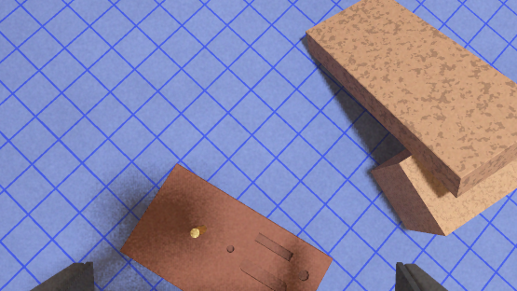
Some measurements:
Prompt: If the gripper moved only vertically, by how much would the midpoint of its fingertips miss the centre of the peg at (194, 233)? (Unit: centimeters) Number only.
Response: 3.3

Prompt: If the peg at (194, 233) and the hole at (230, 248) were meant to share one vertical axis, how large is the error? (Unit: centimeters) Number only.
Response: 2.4

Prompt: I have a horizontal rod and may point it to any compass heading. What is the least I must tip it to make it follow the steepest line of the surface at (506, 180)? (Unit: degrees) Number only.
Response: 0

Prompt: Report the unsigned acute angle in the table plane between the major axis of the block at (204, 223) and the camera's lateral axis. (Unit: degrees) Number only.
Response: 31

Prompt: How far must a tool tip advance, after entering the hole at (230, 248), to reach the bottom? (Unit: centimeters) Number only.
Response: 0.7

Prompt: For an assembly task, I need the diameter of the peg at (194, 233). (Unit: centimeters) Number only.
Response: 0.6

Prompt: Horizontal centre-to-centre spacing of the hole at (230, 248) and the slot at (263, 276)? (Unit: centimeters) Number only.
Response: 3.0

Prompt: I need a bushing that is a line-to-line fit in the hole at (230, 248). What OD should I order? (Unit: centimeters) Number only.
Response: 0.5

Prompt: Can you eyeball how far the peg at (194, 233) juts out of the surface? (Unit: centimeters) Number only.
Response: 4.2

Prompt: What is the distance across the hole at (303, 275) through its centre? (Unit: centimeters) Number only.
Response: 0.7

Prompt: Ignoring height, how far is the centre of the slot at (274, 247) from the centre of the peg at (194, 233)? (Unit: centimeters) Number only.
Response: 5.2

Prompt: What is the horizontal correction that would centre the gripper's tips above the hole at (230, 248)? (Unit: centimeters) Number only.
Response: 1.4

